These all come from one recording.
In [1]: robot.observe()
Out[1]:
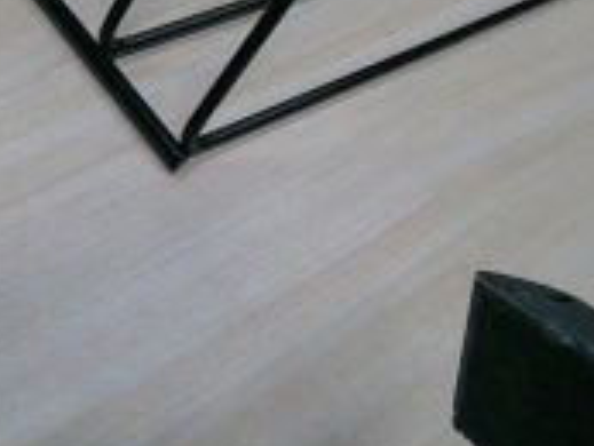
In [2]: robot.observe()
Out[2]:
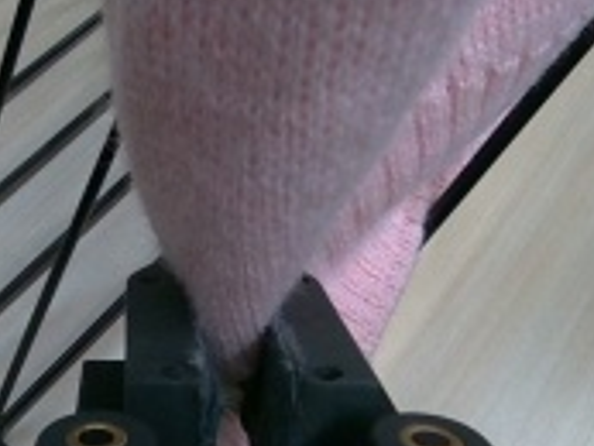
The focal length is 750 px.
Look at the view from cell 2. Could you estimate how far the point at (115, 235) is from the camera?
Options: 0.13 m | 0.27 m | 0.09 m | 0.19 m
0.27 m
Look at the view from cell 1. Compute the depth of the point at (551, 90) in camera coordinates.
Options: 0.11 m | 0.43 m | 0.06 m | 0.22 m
0.22 m
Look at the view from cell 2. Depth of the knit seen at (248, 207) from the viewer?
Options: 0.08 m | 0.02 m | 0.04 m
0.08 m
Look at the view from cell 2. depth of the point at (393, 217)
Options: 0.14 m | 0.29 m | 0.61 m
0.14 m
